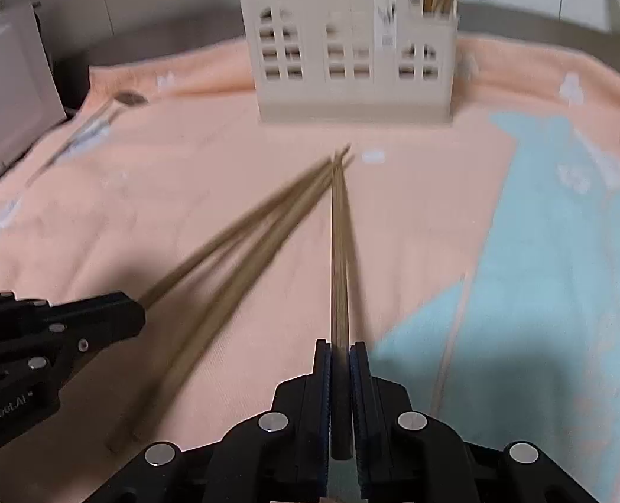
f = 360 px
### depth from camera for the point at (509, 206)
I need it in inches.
approximately 8.7 in

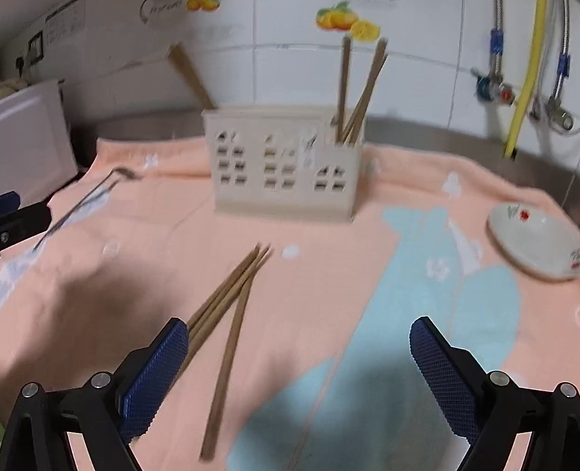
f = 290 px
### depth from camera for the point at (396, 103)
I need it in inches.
approximately 15.9 in

